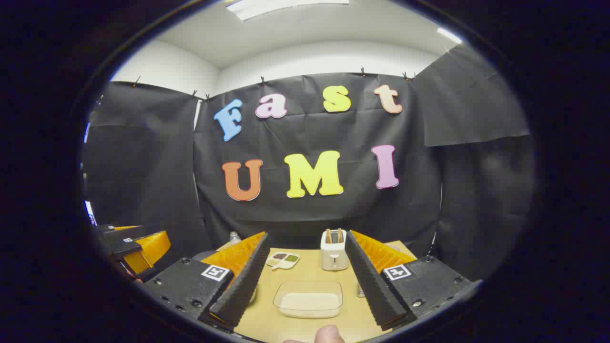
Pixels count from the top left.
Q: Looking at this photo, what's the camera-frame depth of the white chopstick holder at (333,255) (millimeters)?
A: It's 549 mm away.
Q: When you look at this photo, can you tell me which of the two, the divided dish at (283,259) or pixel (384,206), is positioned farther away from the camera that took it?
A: Pixel (384,206) is further away.
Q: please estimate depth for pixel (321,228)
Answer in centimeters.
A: It's 91.5 cm away.
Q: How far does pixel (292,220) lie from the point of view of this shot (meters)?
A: It's about 0.934 m away.
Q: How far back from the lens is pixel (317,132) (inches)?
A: Around 38.9 in.
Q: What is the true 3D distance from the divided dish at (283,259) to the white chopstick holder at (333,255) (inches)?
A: approx 11.8 in
